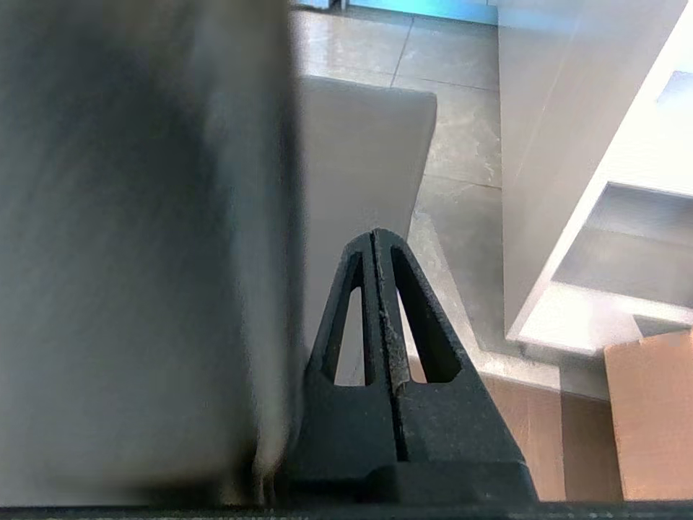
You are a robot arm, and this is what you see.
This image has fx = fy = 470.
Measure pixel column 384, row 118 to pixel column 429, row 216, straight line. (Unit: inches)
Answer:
32.3 in
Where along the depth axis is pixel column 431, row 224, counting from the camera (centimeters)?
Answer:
119.3 cm
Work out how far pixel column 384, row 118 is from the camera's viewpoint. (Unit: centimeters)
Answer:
41.3 cm
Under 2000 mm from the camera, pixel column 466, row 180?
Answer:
yes
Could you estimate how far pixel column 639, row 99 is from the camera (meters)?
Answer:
0.526 m
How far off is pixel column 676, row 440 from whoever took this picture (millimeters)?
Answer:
628 mm
